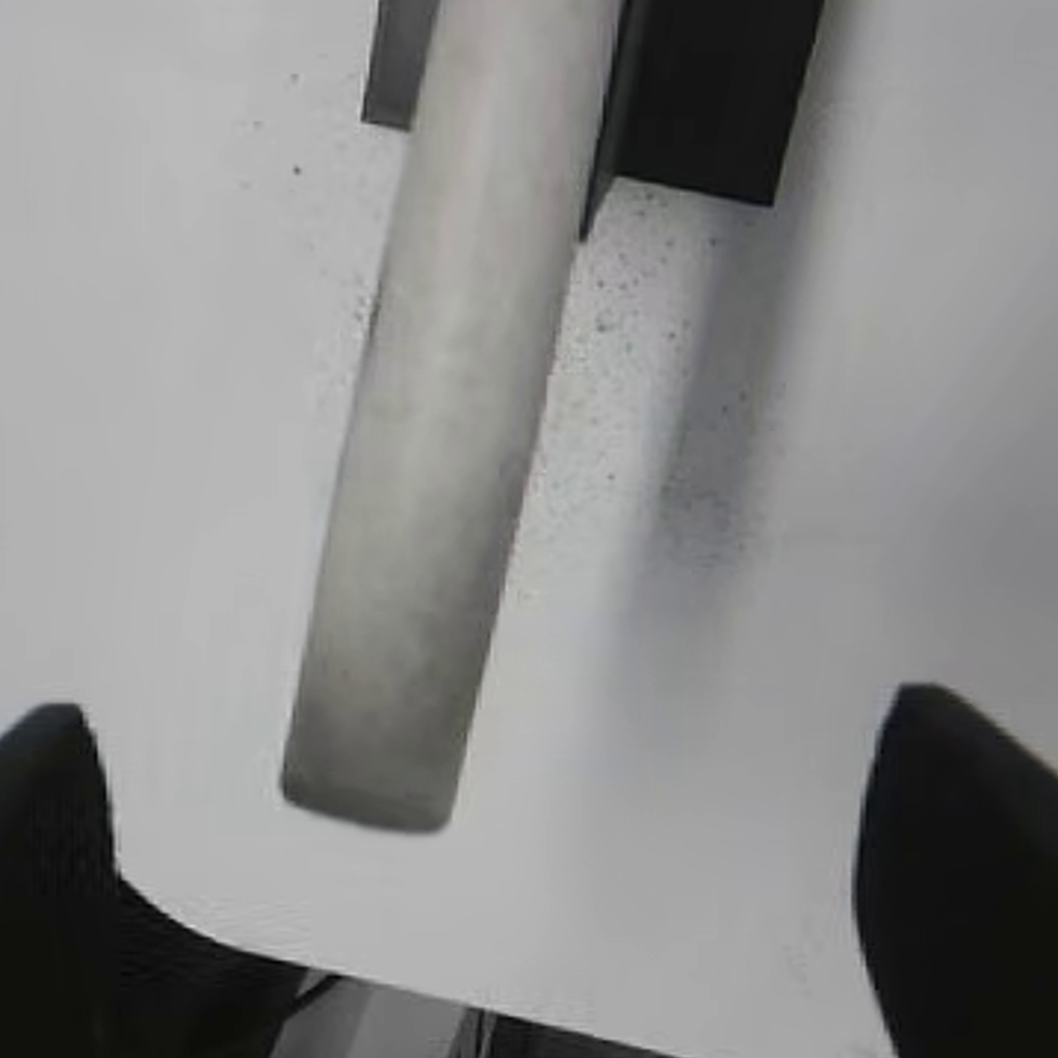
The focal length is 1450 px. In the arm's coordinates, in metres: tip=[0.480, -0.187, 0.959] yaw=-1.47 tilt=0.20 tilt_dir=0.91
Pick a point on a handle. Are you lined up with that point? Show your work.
Handle: pixel (444, 359)
Going straight down, the gripper lands at: (603, 389)
Offset right in the picture: about -0.008 m
Offset up in the picture: about 0.034 m
Picture right, in the arm's axes = (cos(yaw), sin(yaw)) = (cos(-1.47), sin(-1.47)) = (0.101, -0.995)
Picture up, in the arm's axes = (-sin(yaw), cos(yaw)) = (0.995, 0.101)
Move = offset right * picture right + offset up * picture up = -0.008 * (0.101, -0.995) + 0.034 * (0.995, 0.101) = (0.033, 0.011) m
New position = tip + move = (0.480, -0.187) + (0.033, 0.011) = (0.513, -0.176) m
Distance to move = sqrt(0.033^2 + 0.011^2) = 0.035 m
Lined up (within 0.02 m)? 0.035 >= 0.02, so no
